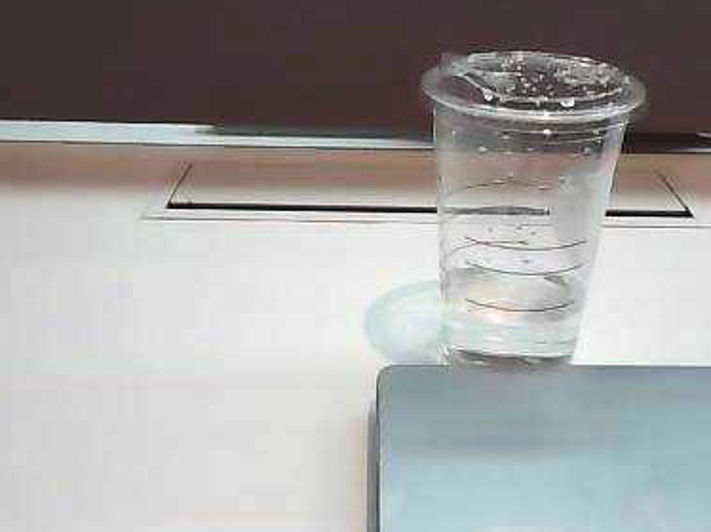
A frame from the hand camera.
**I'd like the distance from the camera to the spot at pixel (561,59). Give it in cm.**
38.3 centimetres

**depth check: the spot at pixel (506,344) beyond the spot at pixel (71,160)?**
No

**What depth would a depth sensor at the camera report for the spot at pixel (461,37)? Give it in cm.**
66.6 centimetres

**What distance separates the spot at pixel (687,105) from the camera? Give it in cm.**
69.0 centimetres

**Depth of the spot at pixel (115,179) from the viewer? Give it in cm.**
66.1 centimetres

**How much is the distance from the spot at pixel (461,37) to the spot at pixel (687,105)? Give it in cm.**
19.4 centimetres

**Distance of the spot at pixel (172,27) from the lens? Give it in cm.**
67.0 centimetres

